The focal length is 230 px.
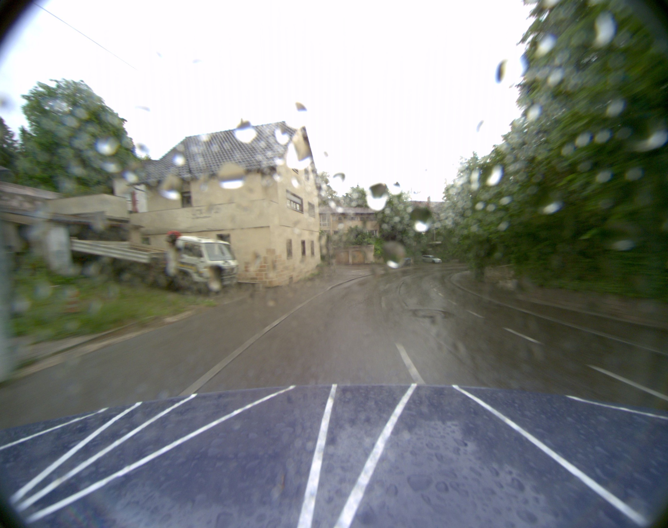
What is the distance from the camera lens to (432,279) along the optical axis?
62.9 feet

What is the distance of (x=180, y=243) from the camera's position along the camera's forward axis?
29.4 feet

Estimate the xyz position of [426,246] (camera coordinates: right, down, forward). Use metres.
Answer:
(16.58, -3.74, 42.80)

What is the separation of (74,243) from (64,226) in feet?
2.34

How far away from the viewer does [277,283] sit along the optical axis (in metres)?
13.2

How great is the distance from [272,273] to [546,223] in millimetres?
11239

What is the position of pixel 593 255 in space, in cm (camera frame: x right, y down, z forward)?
(741, -32, 674)

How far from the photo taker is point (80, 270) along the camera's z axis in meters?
10.2

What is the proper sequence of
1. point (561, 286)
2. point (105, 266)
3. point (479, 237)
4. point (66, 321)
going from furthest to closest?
1. point (479, 237)
2. point (105, 266)
3. point (561, 286)
4. point (66, 321)

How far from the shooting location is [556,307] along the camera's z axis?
7686 millimetres

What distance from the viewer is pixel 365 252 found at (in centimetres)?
4070

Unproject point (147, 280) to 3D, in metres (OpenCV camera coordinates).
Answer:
(-8.89, 0.64, 11.12)

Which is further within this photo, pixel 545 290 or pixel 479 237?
pixel 479 237

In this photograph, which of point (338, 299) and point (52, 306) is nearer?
point (52, 306)

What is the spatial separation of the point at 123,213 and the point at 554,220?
20250mm

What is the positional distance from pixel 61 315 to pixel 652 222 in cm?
1258

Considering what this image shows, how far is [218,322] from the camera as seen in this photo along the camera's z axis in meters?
6.36

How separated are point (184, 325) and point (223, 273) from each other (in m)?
3.72

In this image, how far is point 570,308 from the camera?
283 inches

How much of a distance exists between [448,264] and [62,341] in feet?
154

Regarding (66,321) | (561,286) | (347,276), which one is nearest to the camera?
(66,321)

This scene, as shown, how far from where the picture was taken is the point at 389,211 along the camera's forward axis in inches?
1678

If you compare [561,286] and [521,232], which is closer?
[561,286]
